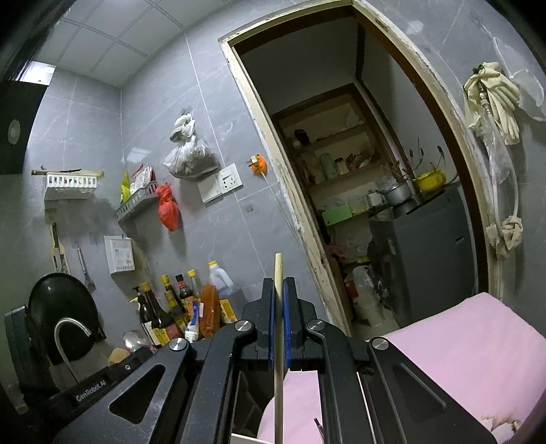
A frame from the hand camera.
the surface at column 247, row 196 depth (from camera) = 71.5 cm
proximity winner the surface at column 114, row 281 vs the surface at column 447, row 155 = the surface at column 114, row 281
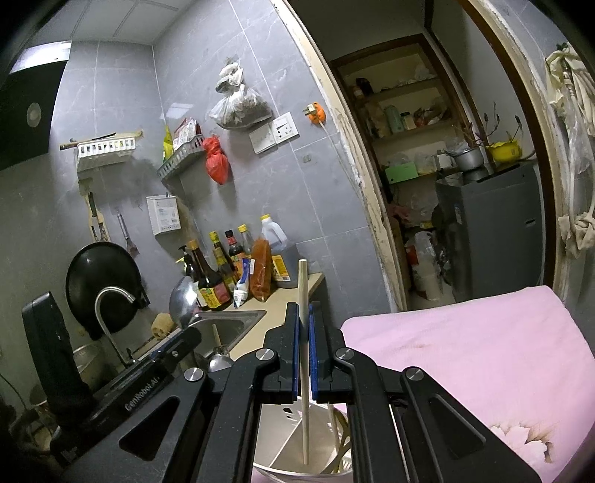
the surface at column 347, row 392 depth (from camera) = 6.7 cm
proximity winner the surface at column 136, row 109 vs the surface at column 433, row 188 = the surface at column 136, row 109
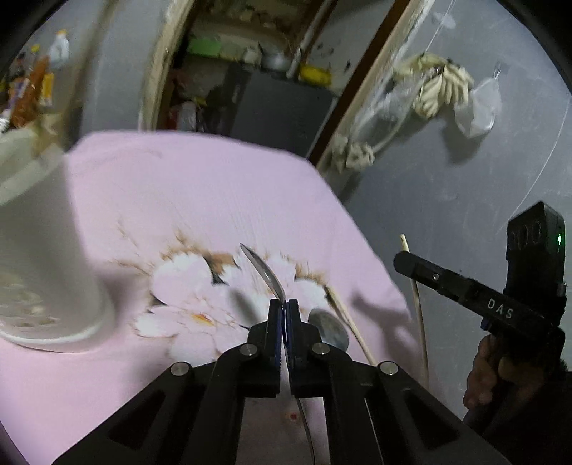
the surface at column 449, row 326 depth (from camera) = 51.8 cm
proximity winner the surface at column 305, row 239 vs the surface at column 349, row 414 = the surface at column 349, row 414
